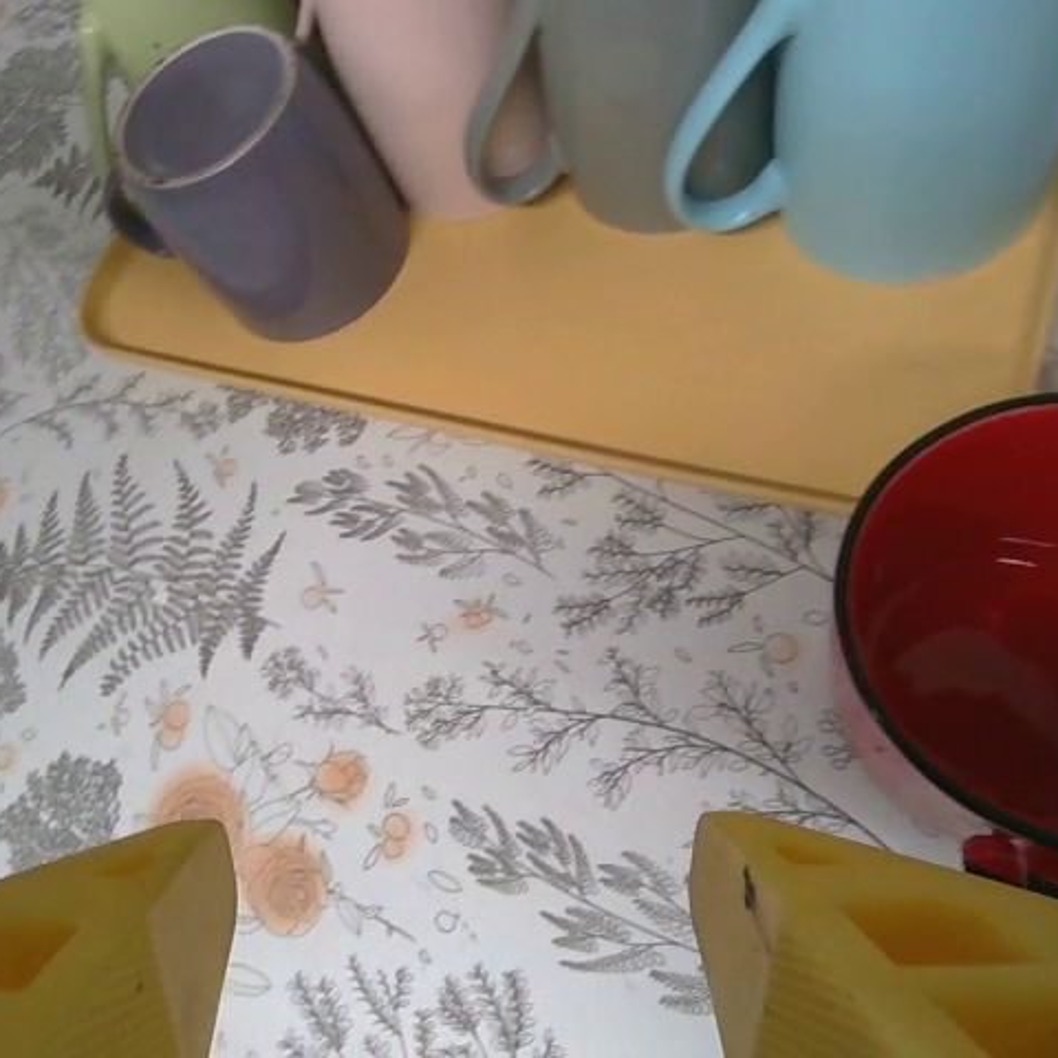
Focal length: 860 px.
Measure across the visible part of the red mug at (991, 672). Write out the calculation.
Physical size ≈ 8.1 cm
Opposite edges: (991, 406), (991, 823)
Apparent size = 823 - 406 = 417 px
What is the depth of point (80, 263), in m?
0.432
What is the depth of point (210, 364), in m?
0.370
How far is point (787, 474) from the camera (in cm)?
26.7
